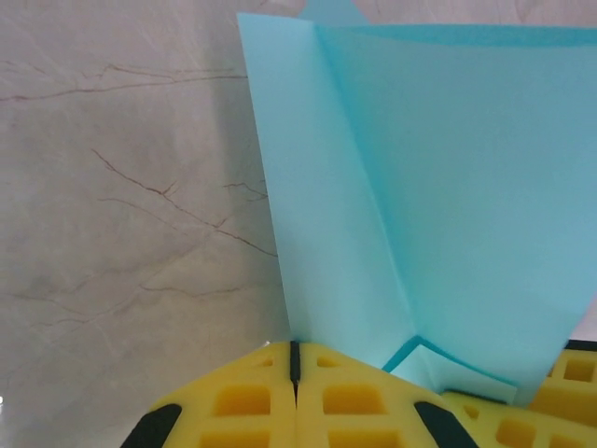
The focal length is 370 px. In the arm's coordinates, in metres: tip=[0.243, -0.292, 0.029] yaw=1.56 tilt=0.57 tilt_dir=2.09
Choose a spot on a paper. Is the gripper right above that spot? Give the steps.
Paper: at (448, 187)
Where the gripper would land: (276, 344)
Offset right in the picture ≈ 0.035 m
Offset up in the picture ≈ 0.044 m
Picture right, in the arm's axes = (cos(yaw), sin(yaw)) = (cos(1.56), sin(1.56)) = (0.011, 1.000)
Picture up, in the arm's axes = (-sin(yaw), cos(yaw)) = (-1.000, 0.011)
Move = offset right × picture right + offset up × picture up = 0.035 × (0.011, 1.000) + 0.044 × (-1.000, 0.011) = (-0.044, 0.035) m
Goal = tip + move = (0.243, -0.292) + (-0.044, 0.035) = (0.199, -0.257) m
Length of the move = √((-0.044)² + 0.035²) = 0.056 m
Lined up (within 0.02 m)? 0.056 ≥ 0.02, so no
